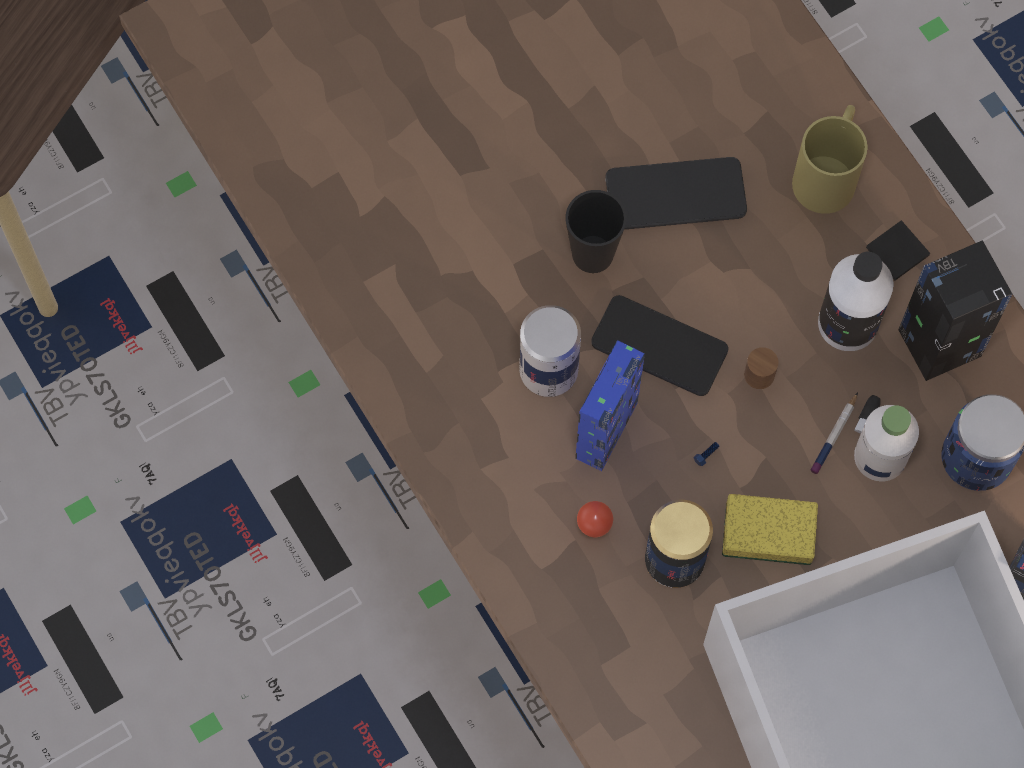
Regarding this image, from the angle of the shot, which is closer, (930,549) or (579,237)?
(930,549)

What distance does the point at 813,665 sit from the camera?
289.0cm

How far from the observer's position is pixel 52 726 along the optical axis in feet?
12.041

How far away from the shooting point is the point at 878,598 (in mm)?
2916

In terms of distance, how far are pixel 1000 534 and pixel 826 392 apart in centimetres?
24.8

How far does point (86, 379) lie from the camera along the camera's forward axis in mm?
3839

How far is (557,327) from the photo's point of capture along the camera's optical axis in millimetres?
2892

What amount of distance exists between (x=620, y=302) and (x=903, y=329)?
1.048ft

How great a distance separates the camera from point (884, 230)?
3064 mm

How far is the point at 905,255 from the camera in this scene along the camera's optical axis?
3.045 metres

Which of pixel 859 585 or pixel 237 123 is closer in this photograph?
pixel 859 585

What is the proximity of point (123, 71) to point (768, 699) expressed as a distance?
64.14 inches

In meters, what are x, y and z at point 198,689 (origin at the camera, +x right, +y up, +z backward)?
(-0.433, -0.422, -3.688)

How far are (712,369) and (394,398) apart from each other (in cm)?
35.8

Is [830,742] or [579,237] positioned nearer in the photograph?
[830,742]

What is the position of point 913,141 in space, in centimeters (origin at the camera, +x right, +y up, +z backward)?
(59.7, 36.0, -397.0)

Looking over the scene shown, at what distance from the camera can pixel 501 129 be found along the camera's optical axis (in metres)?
3.104
